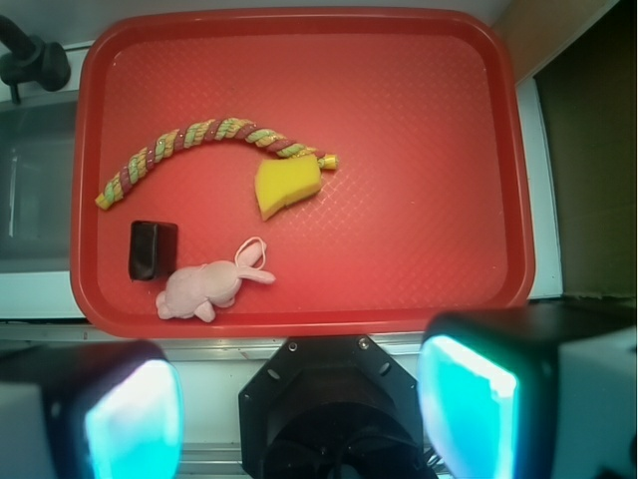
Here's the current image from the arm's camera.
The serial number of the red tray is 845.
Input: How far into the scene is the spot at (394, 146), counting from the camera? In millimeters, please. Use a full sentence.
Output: The spot at (394, 146) is at a depth of 304 mm.
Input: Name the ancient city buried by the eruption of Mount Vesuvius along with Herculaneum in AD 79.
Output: Pompeii
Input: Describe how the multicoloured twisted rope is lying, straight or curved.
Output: The rope is lying in a curved arc.
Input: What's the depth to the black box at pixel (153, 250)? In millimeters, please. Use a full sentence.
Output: The black box at pixel (153, 250) appears at a camera distance of 252 mm.
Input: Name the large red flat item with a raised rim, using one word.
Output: Tray
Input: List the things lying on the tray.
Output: twisted rope, yellow sponge piece, black block, pink plush toy
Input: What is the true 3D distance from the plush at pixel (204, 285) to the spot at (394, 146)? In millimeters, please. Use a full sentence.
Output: The plush at pixel (204, 285) and the spot at (394, 146) are 210 mm apart.
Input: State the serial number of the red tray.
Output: The red tray's serial number is 845.
